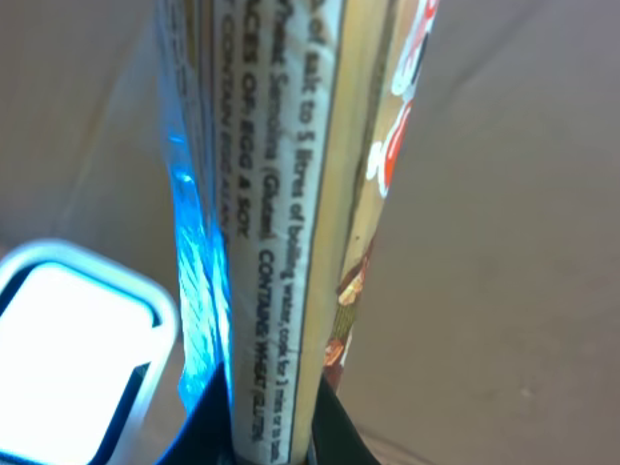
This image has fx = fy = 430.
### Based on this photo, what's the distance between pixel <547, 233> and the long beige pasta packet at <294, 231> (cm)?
~23.9 cm

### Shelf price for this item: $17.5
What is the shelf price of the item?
$17.5

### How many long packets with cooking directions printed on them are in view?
Just one

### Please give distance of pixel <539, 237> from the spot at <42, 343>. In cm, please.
Straight line: 26.2 cm.

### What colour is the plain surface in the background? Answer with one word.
Brown

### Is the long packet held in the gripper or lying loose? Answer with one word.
Held

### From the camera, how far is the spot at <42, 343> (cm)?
I'd say 18.2 cm.

